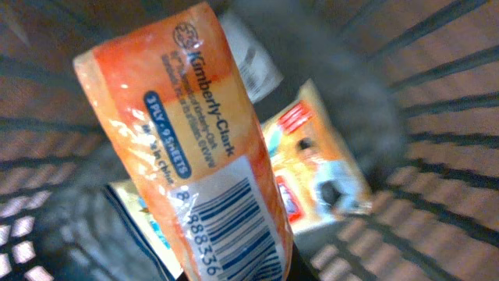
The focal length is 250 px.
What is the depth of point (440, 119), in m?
0.212
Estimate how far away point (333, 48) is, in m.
0.239
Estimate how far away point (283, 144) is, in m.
0.236
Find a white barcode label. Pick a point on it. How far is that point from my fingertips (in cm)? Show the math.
Where the fingertips would meet: at (247, 230), depth ≈ 9.5 cm
White barcode label: at (226, 221), depth ≈ 6.4 cm
Forward = object depth - fingertip depth = 6.4 - 9.5 = -3.1 cm
Right of the fingertips ≈ -0.5 cm
Down from the fingertips ≈ -1.4 cm
Straight-line distance = sqrt(forward^2 + right^2 + down^2) = sqrt((-3.1)^2 + (-0.5)^2 + (-1.4)^2) = 3.4 cm
